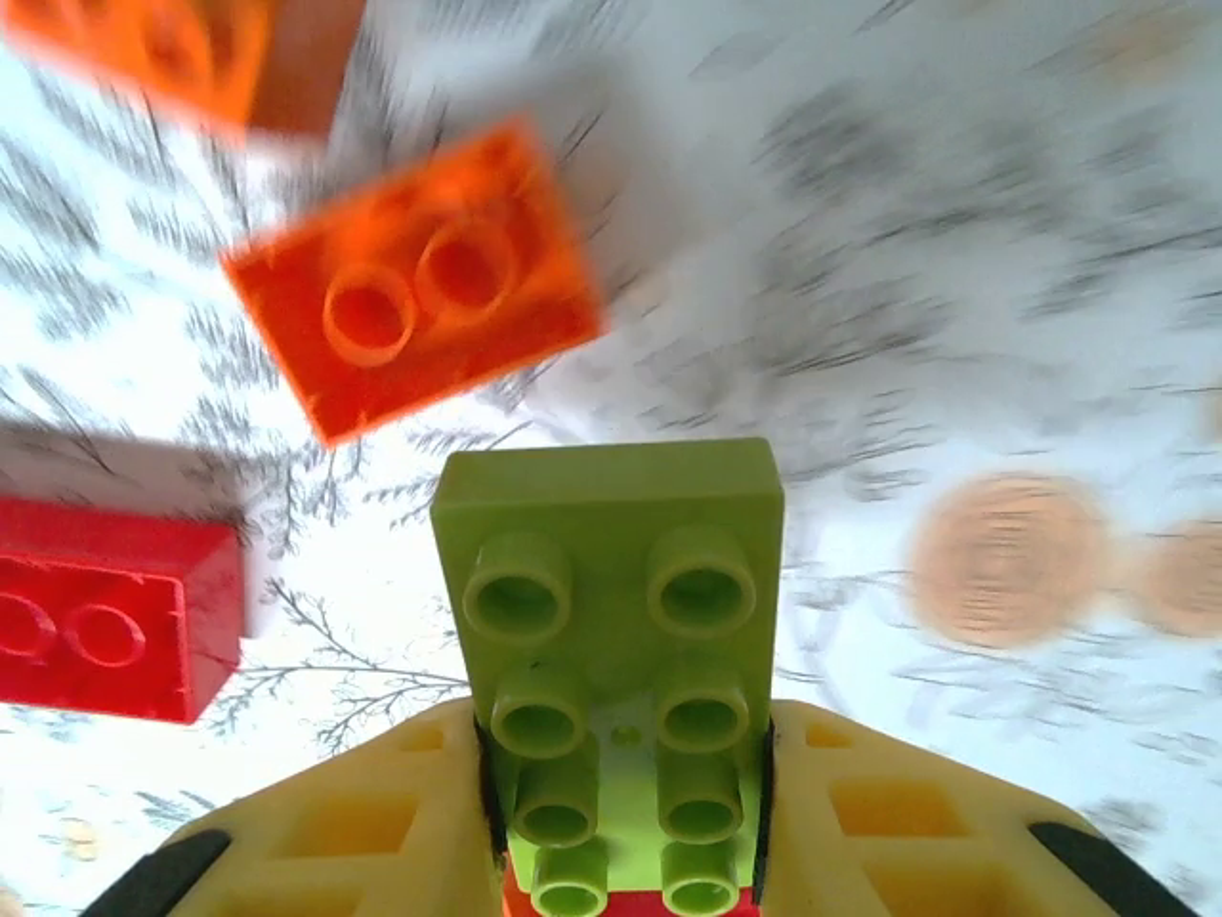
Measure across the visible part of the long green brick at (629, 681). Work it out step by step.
Physical span: about 3.2 cm
Edges: (472, 688), (769, 675)
Apparent span = sqrt((769 - 472)^2 + (688 - 675)^2) = 297 px
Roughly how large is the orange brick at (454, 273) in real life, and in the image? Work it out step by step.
Physical span: about 4.8 cm
Edges: (274, 354), (569, 222)
Apparent span = sqrt((569 - 274)^2 + (354 - 222)^2) = 323 px
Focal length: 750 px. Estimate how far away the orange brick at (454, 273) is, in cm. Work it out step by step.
Depth = focal length * physical span / apparent span = 750 * 4.8 / 323 = 11.1 cm
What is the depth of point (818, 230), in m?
0.125
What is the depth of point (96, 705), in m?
0.134
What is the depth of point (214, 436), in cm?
13.9
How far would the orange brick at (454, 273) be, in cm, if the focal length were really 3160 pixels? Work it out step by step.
Depth = focal length * physical span / apparent span = 3160 * 4.8 / 323 = 47.0 cm
